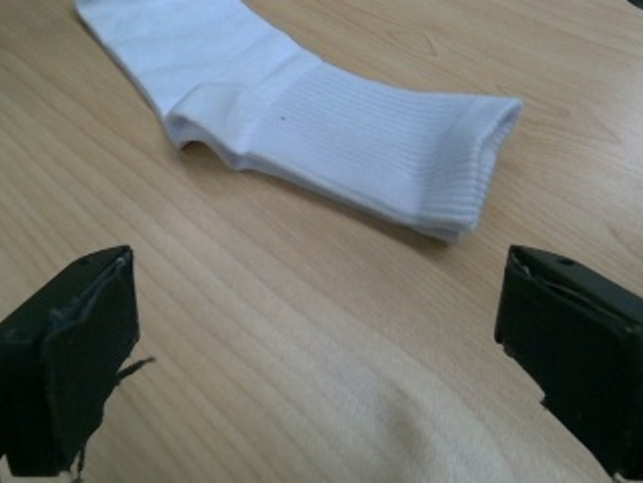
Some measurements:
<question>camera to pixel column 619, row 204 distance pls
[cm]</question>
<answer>about 19.9 cm</answer>
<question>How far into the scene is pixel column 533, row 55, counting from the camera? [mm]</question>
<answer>about 248 mm</answer>
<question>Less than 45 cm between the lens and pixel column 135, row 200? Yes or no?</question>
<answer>yes</answer>
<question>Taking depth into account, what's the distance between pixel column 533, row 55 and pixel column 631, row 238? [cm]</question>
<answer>about 11.6 cm</answer>
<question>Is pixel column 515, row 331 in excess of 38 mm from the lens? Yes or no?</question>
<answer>yes</answer>
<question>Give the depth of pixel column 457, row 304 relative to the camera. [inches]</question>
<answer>about 6.8 in</answer>
